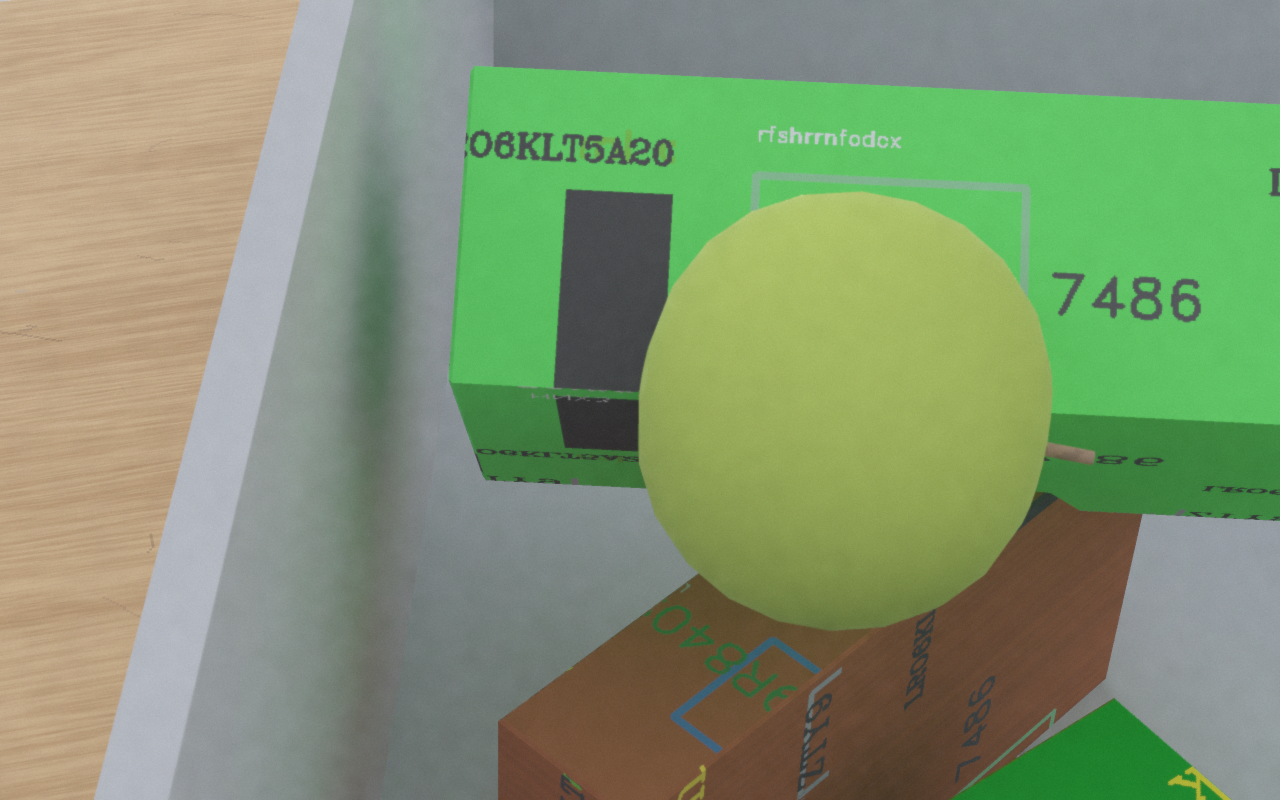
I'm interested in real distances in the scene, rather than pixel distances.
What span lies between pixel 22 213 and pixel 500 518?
194 millimetres

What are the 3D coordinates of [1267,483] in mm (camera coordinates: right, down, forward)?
(131, 17, 566)

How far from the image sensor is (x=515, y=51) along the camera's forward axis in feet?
2.778

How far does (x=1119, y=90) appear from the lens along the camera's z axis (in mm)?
845

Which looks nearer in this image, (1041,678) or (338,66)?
(338,66)

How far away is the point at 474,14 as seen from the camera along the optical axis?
0.769 m

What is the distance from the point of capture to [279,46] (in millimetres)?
871

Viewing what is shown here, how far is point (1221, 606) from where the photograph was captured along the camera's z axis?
69.7 centimetres

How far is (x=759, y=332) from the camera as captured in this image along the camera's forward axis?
1.457 ft

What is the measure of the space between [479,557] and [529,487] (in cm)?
2.9

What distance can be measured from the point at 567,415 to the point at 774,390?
104mm

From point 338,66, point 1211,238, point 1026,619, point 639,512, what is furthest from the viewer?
point 639,512

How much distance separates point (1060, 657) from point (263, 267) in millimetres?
269

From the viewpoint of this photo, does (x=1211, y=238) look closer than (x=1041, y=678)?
Yes

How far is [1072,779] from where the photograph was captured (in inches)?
22.08

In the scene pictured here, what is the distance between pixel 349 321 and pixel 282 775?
0.098 m

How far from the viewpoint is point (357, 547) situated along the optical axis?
563 millimetres

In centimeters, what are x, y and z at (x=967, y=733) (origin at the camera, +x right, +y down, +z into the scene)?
(7.5, 7.7, 62.4)

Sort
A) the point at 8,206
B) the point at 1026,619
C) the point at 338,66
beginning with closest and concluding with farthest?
the point at 338,66 → the point at 1026,619 → the point at 8,206

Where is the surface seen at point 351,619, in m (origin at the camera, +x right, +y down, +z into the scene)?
(-0.060, 0.045, 0.560)

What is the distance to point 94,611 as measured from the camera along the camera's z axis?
68.6 cm

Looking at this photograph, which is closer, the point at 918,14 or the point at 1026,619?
the point at 1026,619

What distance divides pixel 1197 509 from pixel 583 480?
136mm
